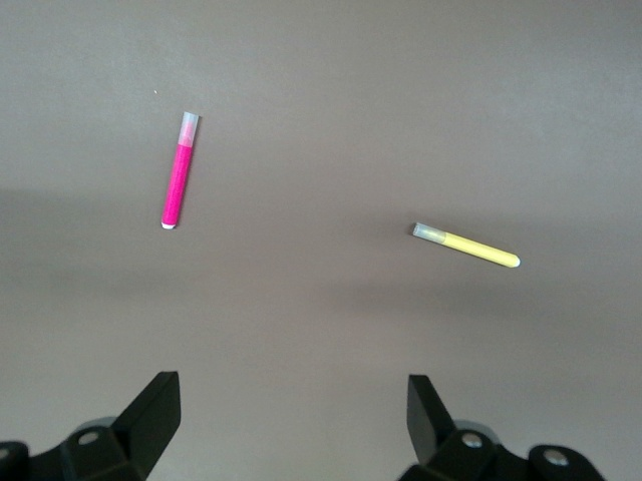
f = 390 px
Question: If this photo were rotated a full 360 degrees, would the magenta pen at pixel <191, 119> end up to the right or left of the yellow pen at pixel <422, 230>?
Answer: Left.

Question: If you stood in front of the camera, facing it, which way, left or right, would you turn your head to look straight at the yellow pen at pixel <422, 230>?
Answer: Left.

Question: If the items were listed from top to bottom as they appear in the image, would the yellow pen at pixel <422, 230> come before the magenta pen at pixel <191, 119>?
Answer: No.

